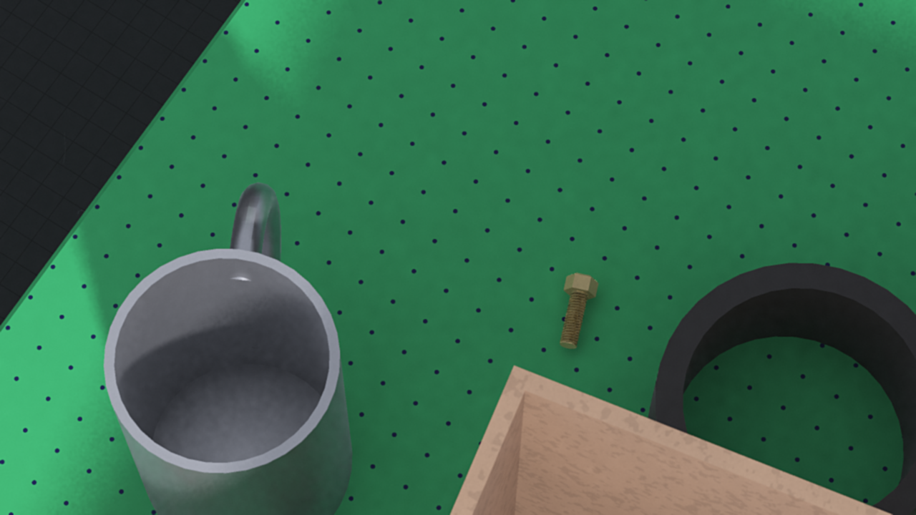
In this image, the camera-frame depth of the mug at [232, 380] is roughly 0.893 m.
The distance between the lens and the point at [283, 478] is 0.801 m.
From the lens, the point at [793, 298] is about 0.867 m away.
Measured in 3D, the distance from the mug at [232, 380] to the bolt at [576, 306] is 0.116 m.
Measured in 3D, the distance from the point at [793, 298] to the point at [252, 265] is 0.179 m.
